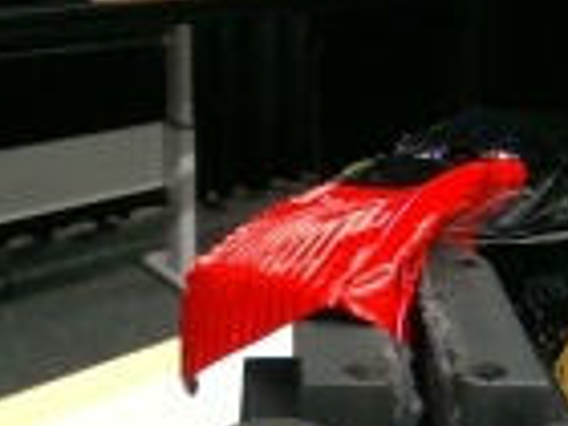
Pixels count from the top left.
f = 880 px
the spot at (395,10)/the spot at (249,196) closer to camera: spot at (395,10)
closer to viewer the spot at (298,135) vs the spot at (436,38): spot at (436,38)
depth to the spot at (79,277) (m): 2.2
nearer to lens (the spot at (42,241) / the spot at (436,66)): spot at (436,66)
point-to-point distance the spot at (436,66)–the spot at (42,241) (m): 1.1
est. distance the spot at (249,196) to the spot at (436,38) (m): 1.1
